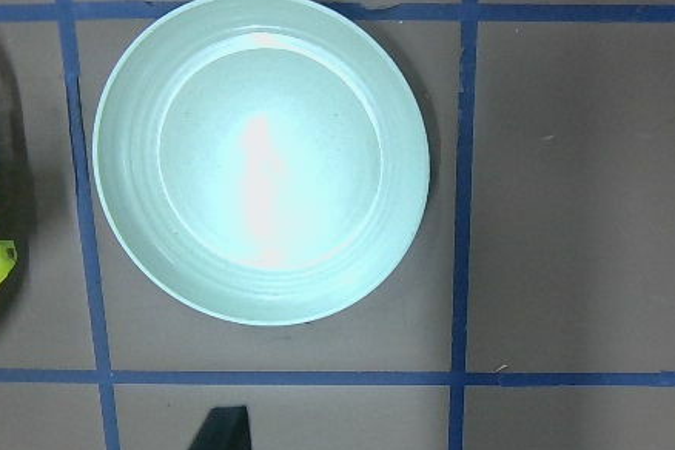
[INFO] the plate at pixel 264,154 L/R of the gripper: left
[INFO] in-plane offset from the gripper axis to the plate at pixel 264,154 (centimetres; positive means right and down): (-11.0, -3.3)
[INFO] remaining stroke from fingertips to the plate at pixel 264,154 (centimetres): 29.4
